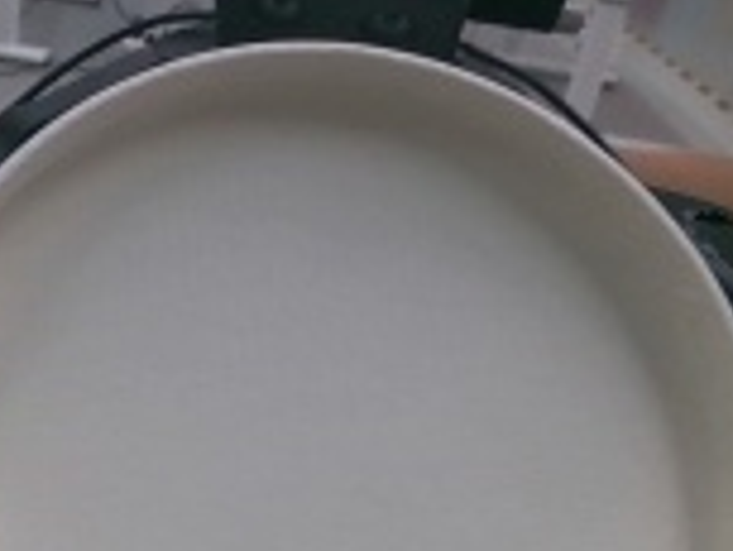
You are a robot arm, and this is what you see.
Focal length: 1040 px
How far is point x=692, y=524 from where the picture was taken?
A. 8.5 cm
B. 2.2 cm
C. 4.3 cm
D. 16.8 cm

A

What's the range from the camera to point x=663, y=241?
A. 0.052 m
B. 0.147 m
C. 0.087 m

C

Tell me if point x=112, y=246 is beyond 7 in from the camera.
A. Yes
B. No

B

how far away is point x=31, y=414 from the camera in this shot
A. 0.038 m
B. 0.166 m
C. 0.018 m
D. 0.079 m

D

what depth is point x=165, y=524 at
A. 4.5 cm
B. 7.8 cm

B

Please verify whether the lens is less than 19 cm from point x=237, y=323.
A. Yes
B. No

A

